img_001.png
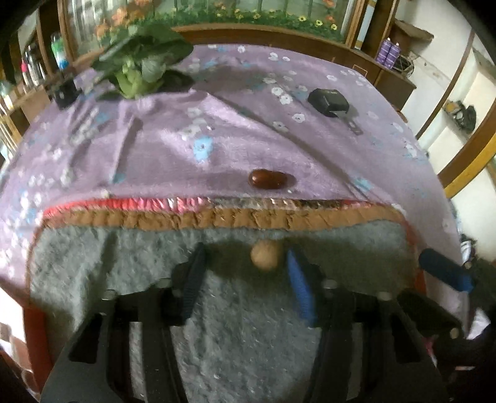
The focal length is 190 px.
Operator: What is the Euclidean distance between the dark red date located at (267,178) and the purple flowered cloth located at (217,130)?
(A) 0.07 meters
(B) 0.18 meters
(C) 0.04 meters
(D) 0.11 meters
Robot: (A) 0.07 meters
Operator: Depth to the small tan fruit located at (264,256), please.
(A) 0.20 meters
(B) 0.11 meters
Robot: (B) 0.11 meters
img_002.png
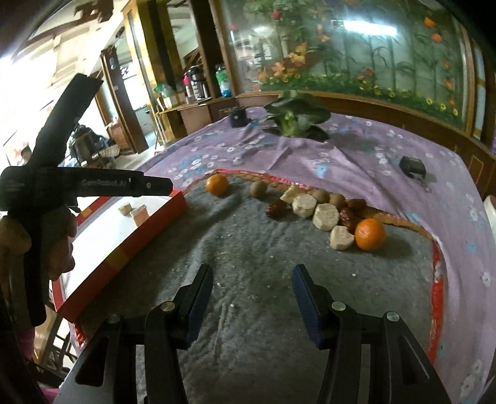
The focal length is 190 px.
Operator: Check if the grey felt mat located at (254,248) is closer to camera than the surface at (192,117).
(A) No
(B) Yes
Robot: (B) Yes
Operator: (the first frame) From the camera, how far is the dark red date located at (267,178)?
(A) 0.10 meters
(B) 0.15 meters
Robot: (B) 0.15 meters
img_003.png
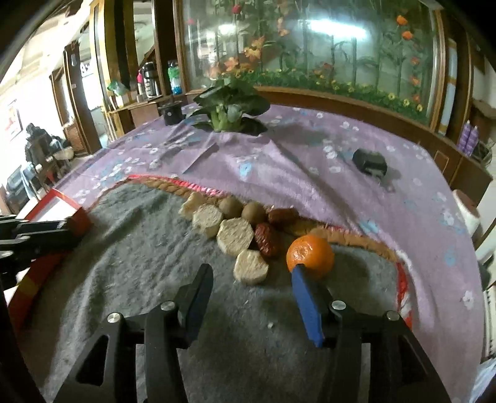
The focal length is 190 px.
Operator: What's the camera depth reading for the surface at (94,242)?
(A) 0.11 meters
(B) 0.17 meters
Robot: (B) 0.17 meters
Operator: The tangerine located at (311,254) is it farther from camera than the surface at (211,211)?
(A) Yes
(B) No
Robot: (B) No
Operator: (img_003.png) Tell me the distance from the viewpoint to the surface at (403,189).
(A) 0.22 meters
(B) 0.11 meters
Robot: (A) 0.22 meters
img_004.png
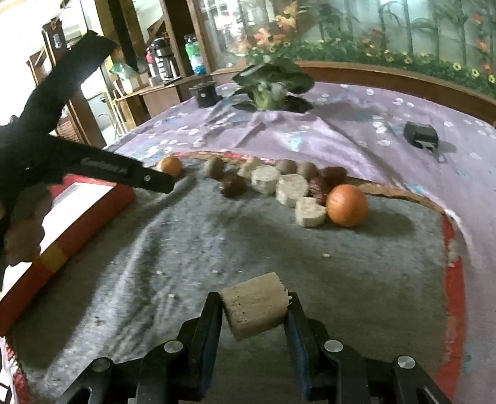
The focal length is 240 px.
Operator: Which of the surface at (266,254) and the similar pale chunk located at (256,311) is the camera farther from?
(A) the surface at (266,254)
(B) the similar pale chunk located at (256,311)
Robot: (A) the surface at (266,254)
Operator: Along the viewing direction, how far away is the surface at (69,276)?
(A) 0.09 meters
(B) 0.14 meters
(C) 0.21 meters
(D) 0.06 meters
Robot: (C) 0.21 meters
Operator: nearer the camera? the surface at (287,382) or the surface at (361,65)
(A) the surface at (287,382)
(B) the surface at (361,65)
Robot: (A) the surface at (287,382)
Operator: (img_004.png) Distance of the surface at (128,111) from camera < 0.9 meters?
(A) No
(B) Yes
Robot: (A) No
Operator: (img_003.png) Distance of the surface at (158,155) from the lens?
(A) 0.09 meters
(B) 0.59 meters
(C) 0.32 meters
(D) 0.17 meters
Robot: (C) 0.32 meters
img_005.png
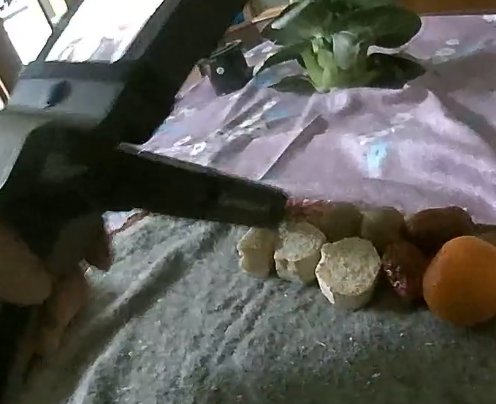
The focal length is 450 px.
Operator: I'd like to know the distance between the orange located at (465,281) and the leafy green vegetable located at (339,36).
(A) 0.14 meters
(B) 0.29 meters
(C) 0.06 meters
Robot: (B) 0.29 meters
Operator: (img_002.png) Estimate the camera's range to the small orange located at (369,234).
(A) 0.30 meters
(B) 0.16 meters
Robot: (B) 0.16 meters
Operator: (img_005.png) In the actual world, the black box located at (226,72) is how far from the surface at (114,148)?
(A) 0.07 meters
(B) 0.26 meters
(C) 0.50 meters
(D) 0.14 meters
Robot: (C) 0.50 meters
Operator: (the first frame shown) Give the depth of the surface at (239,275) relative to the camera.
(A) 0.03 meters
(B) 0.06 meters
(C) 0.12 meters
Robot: (C) 0.12 meters
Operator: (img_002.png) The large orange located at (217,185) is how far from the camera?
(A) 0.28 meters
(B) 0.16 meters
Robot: (A) 0.28 meters
